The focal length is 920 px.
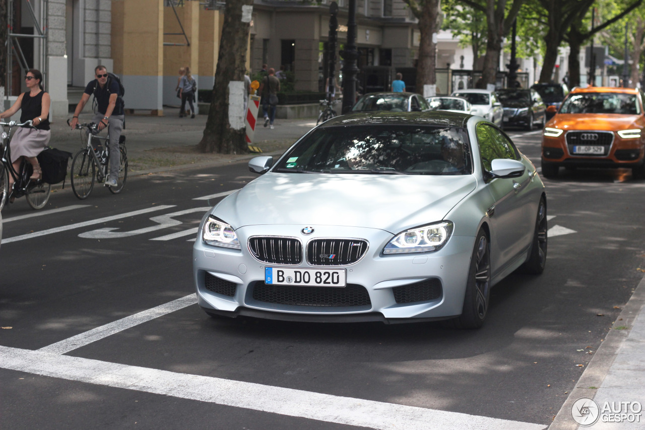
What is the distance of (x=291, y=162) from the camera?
7359 millimetres

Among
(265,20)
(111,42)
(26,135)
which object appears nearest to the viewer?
(26,135)

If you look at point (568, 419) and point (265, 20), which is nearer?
point (568, 419)

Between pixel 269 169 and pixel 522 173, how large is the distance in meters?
1.99

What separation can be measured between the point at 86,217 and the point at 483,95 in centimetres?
2134

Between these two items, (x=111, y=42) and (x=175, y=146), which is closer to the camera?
(x=175, y=146)

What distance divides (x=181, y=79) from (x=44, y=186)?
20.8 meters

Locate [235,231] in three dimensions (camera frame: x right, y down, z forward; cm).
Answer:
(-58, 11, 607)

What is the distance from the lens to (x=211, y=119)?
67.9 feet

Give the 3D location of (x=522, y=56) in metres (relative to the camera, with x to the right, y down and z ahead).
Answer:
(17.09, -13.58, 78.38)

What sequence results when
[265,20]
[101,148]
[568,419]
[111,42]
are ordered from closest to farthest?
[568,419] < [101,148] < [111,42] < [265,20]

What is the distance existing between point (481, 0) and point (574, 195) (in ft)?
128

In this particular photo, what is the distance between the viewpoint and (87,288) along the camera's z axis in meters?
7.64

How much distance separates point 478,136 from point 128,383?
3.63 meters

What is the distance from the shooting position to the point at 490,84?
138 ft

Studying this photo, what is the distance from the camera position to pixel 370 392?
5055 millimetres

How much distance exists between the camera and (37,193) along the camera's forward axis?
12.0m

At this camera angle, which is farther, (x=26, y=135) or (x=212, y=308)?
(x=26, y=135)

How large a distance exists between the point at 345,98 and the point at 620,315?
70.0 ft

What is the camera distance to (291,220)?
5969 millimetres

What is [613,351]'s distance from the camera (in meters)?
5.67

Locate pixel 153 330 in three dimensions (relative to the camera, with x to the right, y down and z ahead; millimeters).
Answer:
(-1168, 800, 6348)

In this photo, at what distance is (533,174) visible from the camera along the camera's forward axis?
8297 mm
